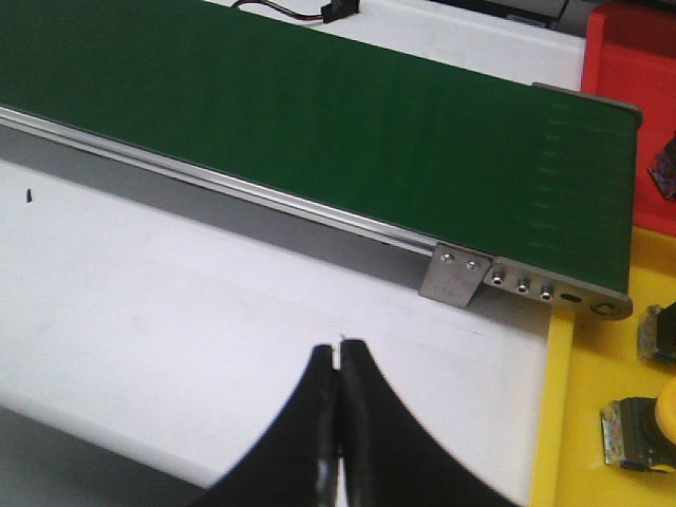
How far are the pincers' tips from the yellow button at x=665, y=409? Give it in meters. approx. 0.218 m
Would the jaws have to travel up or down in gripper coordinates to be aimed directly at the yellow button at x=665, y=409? down
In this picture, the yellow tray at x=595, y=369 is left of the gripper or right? right
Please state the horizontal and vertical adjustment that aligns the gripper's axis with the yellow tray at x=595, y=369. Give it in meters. 0.165 m to the right and 0.127 m down
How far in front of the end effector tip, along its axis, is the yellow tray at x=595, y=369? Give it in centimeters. approx. 19.5 cm
